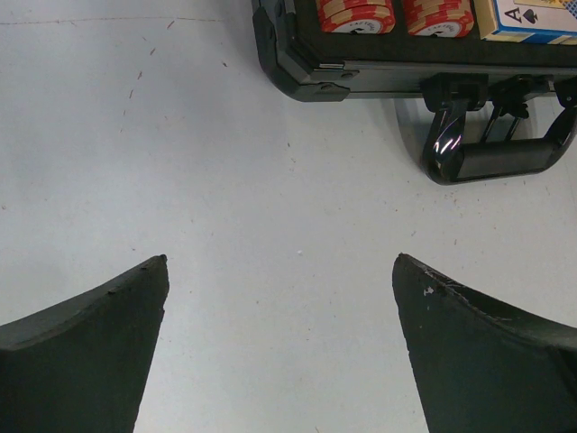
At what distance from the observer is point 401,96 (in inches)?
9.86

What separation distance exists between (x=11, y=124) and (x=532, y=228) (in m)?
0.34

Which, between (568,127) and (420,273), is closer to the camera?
(420,273)

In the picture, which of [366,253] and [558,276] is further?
[558,276]

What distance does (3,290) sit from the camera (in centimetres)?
16.8

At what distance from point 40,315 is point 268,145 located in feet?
0.51

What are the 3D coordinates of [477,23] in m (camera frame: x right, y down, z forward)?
(0.108, -0.110, 0.221)

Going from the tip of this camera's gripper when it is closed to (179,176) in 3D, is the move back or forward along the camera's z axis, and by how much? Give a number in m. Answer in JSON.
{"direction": "forward", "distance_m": 0.054}

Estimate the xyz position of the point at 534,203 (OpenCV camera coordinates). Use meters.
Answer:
(0.192, -0.010, 0.304)

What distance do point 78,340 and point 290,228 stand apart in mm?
149

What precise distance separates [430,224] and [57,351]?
0.24m

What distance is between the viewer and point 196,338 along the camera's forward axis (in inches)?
7.80

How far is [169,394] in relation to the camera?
190 mm

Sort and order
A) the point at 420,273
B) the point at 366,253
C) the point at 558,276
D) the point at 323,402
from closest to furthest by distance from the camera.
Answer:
the point at 420,273, the point at 323,402, the point at 366,253, the point at 558,276

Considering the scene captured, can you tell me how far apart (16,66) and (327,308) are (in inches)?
7.93

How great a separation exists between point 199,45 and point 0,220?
0.435 ft

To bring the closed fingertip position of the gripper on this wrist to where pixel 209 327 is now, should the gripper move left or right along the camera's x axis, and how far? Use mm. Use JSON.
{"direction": "left", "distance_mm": 37}

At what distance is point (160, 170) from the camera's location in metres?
0.20

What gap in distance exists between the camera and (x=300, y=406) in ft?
0.71

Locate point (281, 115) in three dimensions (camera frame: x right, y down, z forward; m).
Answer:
(-0.004, -0.060, 0.229)

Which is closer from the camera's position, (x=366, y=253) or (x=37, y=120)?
(x=37, y=120)

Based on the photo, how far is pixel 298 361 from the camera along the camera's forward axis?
0.22 m

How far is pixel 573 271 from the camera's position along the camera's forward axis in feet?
1.03

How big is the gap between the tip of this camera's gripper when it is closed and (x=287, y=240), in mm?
73

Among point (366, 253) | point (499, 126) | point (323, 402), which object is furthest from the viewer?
point (499, 126)

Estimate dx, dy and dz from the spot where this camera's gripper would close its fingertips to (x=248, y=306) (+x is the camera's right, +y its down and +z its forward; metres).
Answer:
(-0.018, 0.029, 0.061)

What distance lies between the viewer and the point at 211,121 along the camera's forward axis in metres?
0.21
